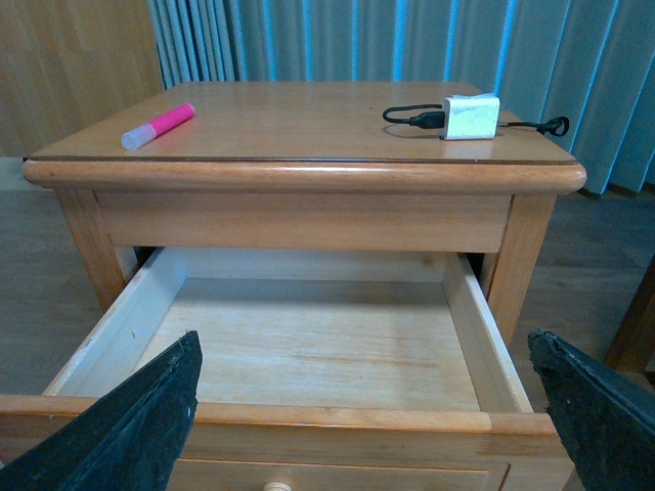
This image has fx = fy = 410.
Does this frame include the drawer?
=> Yes.
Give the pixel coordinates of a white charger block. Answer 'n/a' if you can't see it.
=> <470, 116>
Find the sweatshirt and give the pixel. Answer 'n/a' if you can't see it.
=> n/a
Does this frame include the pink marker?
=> Yes.
